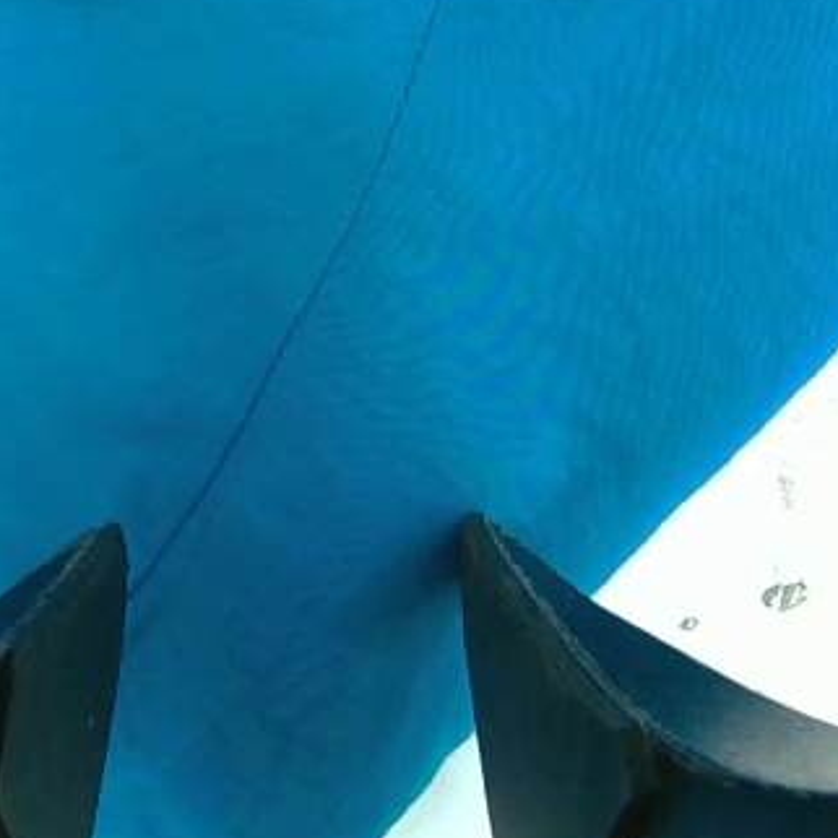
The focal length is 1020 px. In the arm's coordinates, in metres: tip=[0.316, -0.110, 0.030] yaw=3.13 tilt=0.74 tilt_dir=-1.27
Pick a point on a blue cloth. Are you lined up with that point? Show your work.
Blue cloth: at (277, 183)
Spot straight below the gripper: (296, 543)
Offset right in the picture ~ -0.004 m
Offset up in the picture ~ 0.052 m
Picture right, in the arm's axes = (cos(yaw), sin(yaw)) = (cos(3.13), sin(3.13)) = (-1.000, 0.012)
Picture up, in the arm's axes = (-sin(yaw), cos(yaw)) = (-0.012, -1.000)
Move = offset right * picture right + offset up * picture up = -0.004 * (-1.000, 0.012) + 0.052 * (-0.012, -1.000) = (0.003, -0.052) m
Target = tip + move = (0.316, -0.110) + (0.003, -0.052) = (0.319, -0.162) m
Distance to move = sqrt(0.003**2 + (-0.052)**2) = 0.052 m
Lined up (within 0.02 m)? 0.052 >= 0.02, so no
